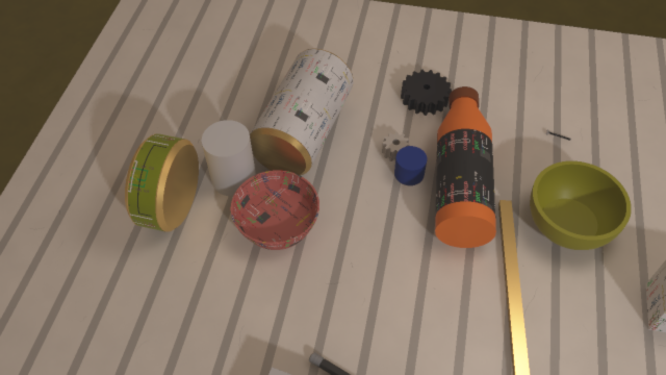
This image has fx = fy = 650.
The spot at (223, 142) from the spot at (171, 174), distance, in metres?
0.060 meters
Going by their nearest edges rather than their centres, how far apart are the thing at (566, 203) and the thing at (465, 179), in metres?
0.032 meters
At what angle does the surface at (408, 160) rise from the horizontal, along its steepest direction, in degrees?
0°
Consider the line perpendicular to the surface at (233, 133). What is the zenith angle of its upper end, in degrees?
0°
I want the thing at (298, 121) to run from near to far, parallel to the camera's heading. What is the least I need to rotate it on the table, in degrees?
22°
